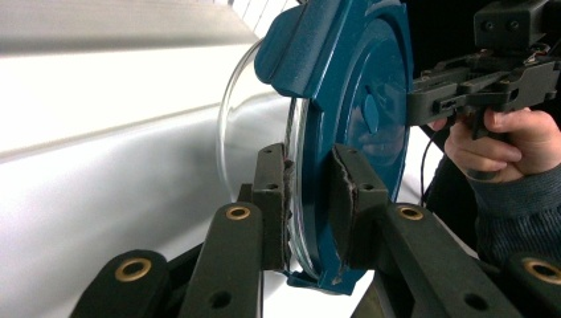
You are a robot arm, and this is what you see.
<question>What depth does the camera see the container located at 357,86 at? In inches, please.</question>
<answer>About 5.2 in</answer>
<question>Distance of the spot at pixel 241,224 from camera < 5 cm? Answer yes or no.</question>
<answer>No</answer>
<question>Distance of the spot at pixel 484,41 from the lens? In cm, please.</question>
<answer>About 24.7 cm</answer>
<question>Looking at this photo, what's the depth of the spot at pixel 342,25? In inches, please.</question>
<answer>About 3.9 in</answer>
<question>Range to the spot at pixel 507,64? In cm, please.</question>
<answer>About 22.6 cm</answer>
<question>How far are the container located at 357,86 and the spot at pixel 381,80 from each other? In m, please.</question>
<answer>About 0.046 m</answer>
